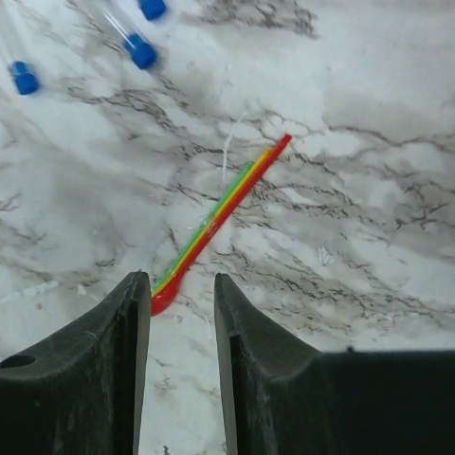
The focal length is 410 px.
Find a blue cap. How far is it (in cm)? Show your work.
Pixel: (138, 47)
Edge pixels: (126, 38), (152, 63)
Apparent size = sqrt((152 - 126)**2 + (63 - 38)**2) = 36 px
Actual size ~ 2.0 cm
Depth = focal length * actual size / apparent size = 410 * 2.0 / 36 = 22.8 cm
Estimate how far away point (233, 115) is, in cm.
22.8
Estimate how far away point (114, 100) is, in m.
0.24
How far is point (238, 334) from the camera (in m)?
0.09
